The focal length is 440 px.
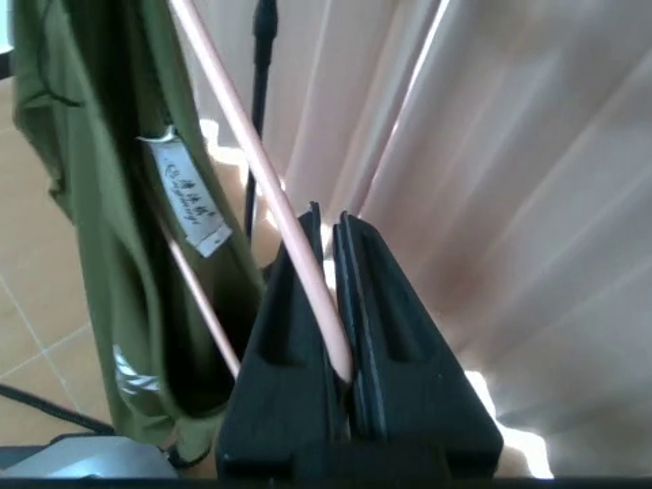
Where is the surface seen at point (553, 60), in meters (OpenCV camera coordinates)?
(0.275, -0.223, 0.549)

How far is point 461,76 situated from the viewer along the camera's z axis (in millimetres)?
640

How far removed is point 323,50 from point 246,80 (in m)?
0.341

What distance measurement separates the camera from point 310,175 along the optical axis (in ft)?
3.330

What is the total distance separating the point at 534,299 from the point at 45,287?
1.136 m

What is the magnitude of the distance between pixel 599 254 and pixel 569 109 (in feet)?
0.707

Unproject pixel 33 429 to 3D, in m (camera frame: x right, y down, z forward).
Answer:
(-0.652, 0.414, 0.933)

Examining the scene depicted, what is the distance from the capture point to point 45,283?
1.108 metres

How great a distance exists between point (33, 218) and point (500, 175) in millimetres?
1209

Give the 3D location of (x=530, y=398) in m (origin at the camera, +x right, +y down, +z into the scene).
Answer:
(0.421, 0.319, 0.933)

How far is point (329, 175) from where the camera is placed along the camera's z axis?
960 mm

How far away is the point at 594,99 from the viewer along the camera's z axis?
21.58 inches

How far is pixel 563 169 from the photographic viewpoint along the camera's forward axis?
62.9 centimetres

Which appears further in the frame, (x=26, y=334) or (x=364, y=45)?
(x=26, y=334)

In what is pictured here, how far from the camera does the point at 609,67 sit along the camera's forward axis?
0.516 meters

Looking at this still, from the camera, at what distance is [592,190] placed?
24.01 inches

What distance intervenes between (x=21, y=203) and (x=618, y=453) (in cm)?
155.8

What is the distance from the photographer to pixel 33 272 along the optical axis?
111.8 cm

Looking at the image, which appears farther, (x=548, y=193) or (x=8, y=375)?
(x=8, y=375)

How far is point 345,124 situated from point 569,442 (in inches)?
30.68

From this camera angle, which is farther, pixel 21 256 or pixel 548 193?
pixel 21 256
